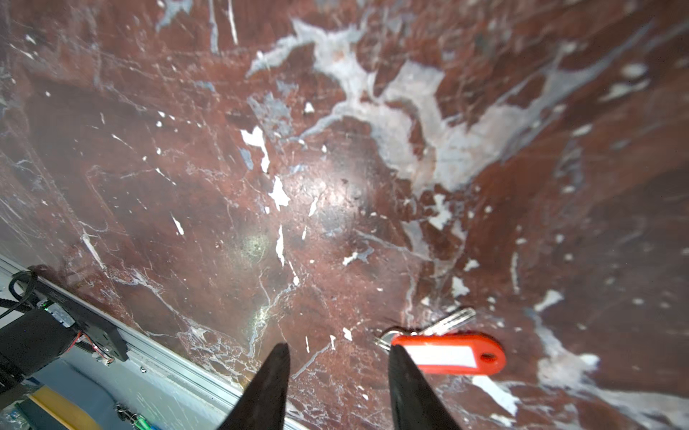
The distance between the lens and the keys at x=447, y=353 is 112 millimeters.
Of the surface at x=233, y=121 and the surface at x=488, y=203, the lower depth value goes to the surface at x=488, y=203.
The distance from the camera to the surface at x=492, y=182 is 74 millimeters.
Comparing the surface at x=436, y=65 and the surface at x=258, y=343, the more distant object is the surface at x=258, y=343.
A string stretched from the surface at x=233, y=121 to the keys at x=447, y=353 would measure 135 millimeters.
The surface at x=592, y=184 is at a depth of 66 millimeters.
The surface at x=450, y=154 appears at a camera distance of 75 millimeters.
